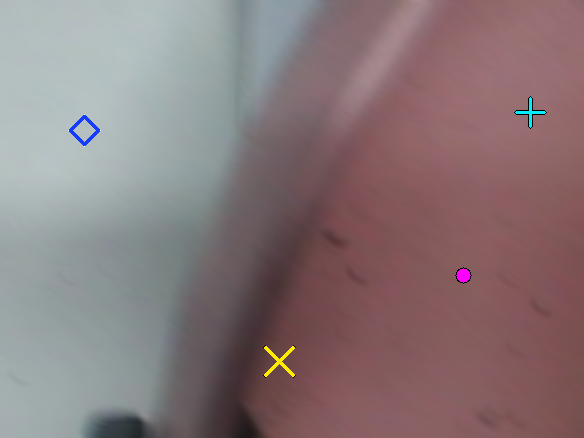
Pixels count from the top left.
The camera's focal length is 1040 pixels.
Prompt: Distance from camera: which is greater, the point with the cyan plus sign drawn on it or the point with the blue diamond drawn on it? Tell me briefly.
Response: The point with the blue diamond drawn on it, I'd say.

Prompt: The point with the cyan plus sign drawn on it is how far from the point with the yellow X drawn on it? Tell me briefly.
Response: About 1.6 inches apart.

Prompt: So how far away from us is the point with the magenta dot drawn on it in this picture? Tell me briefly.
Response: 5.1 inches, roughly.

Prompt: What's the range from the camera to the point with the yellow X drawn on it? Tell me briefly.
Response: Estimated at 4.7 inches.

